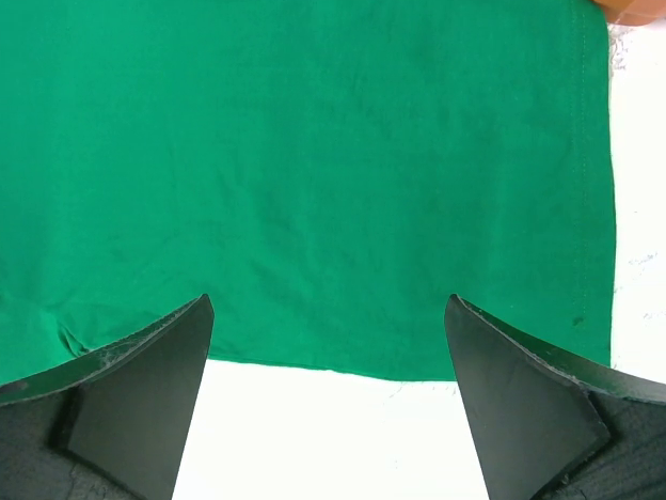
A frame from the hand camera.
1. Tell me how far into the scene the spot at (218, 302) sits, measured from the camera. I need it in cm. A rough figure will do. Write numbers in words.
thirty-one centimetres
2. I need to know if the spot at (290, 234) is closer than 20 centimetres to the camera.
no
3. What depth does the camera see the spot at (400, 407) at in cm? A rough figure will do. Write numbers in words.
twenty-eight centimetres
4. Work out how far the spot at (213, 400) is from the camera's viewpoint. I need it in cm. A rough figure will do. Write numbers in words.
thirty-two centimetres
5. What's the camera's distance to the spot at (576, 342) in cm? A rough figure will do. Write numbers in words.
twenty-six centimetres
